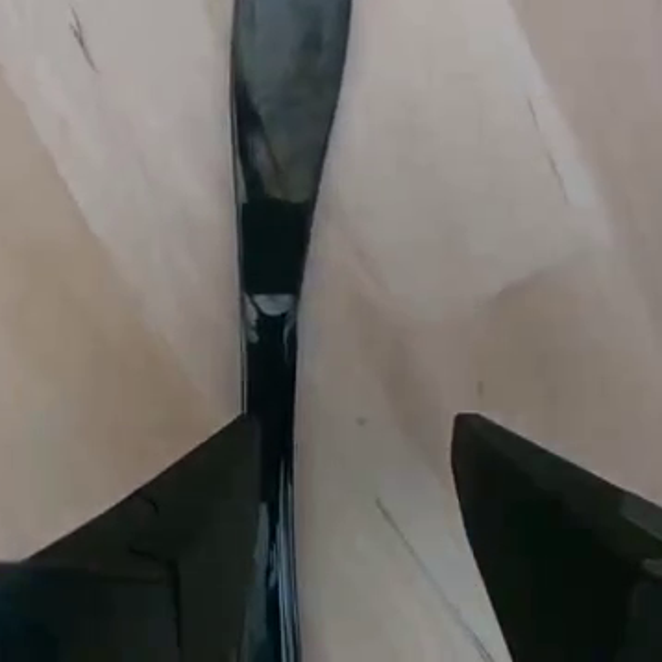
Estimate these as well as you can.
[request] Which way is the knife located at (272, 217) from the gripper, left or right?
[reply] left
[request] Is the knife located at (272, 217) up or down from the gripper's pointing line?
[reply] Up
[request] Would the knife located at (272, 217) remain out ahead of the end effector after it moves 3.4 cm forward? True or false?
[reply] False
